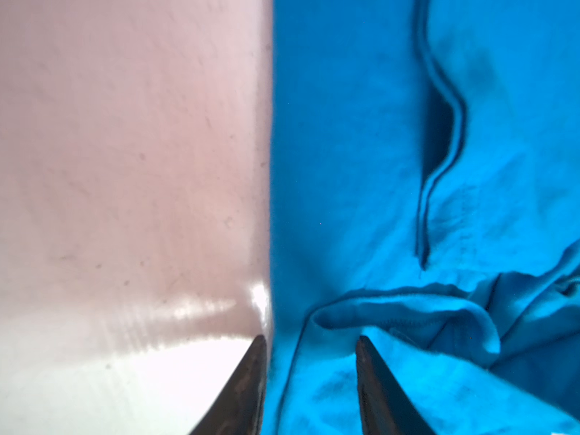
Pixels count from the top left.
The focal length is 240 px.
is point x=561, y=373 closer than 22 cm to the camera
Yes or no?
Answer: Yes
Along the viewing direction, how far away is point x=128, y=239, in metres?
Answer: 0.080 m
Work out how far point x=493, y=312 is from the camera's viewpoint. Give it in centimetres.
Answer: 11.8 cm
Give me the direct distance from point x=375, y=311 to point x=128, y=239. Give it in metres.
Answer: 0.095 m
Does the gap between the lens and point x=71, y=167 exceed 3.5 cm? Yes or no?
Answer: Yes
